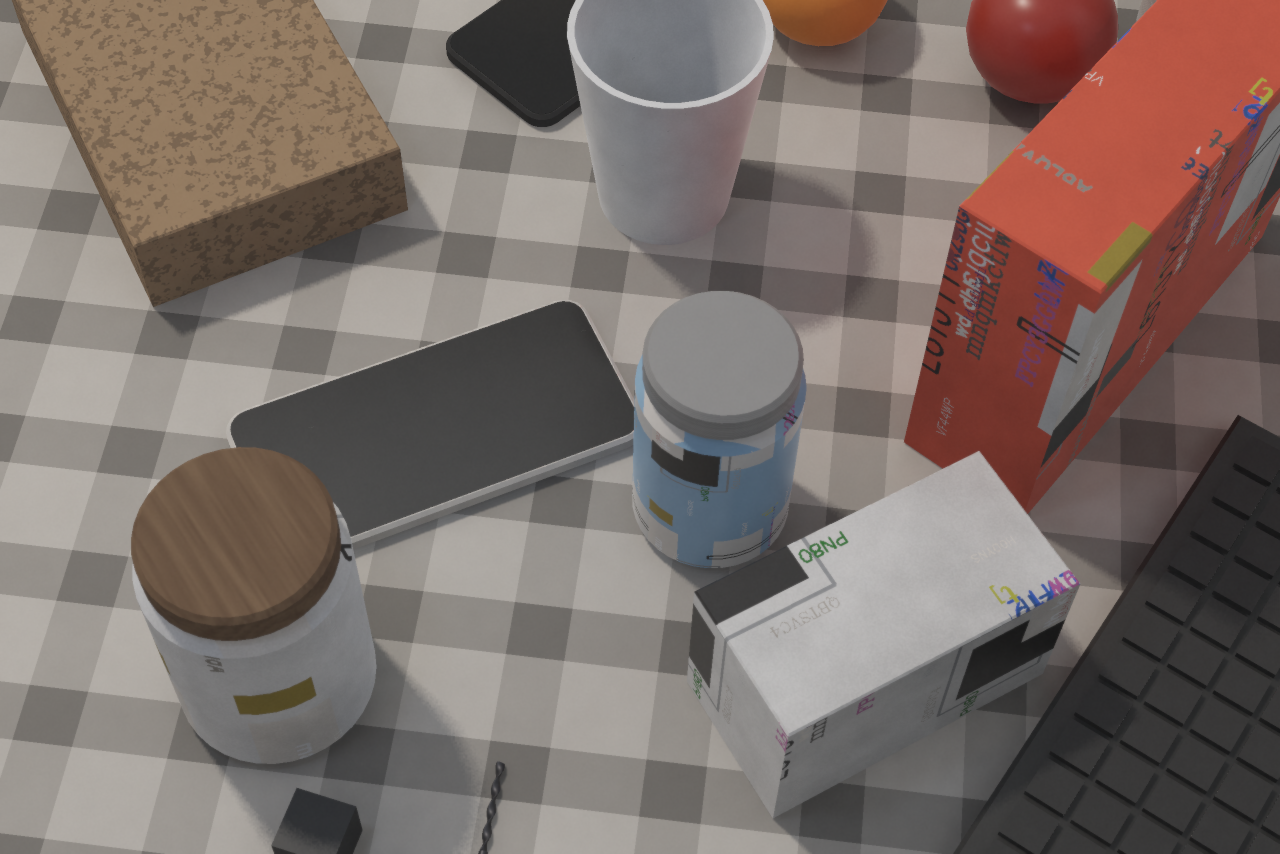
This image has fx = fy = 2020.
measured depth of the spot at pixel x=366, y=395: 82.6 centimetres.
measured distance the box at x=876, y=631 to the spot at pixel x=787, y=430: 8.0 centimetres.
the cup at x=659, y=145 distance from the jar at x=254, y=604: 26.7 centimetres.
the phone at x=452, y=420 depth from viewpoint: 82.1 centimetres.
point-to-point distance the phone at x=452, y=420–the spot at pixel x=442, y=443: 1.2 centimetres.
the jar at x=254, y=604 depth (from camera): 65.6 centimetres.
sensor-to-box at x=876, y=631 distance: 69.8 centimetres.
